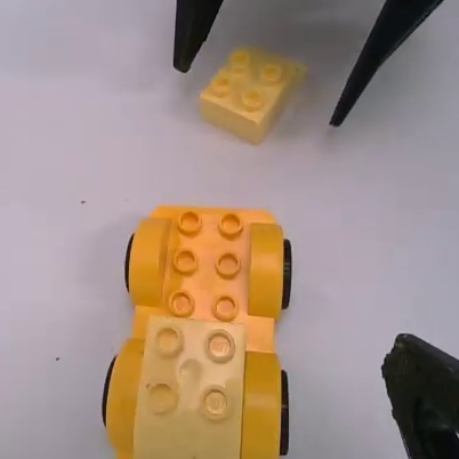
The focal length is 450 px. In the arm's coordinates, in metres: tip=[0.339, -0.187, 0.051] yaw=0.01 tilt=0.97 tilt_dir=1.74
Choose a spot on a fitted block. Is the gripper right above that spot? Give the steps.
Fitted block: at (192, 425)
Where the gripper would land: (202, 380)
Offset right in the picture ≈ -0.004 m
Offset up in the picture ≈ -0.012 m
Picture right, in the arm's axes = (cos(yaw), sin(yaw)) = (cos(0.01), sin(0.01)) = (1.000, 0.010)
Picture up, in the arm's axes = (-sin(yaw), cos(yaw)) = (-0.010, 1.000)
Move = offset right × picture right + offset up × picture up = -0.004 × (1.000, 0.010) + (-0.012) × (-0.010, 1.000) = (-0.004, -0.012) m
Goal = tip + move = (0.339, -0.187) + (-0.004, -0.012) = (0.335, -0.199) m
Length of the move = √((-0.004)² + (-0.012)²) = 0.013 m
Lined up (within 0.02 m)? 0.013 < 0.02, so yes
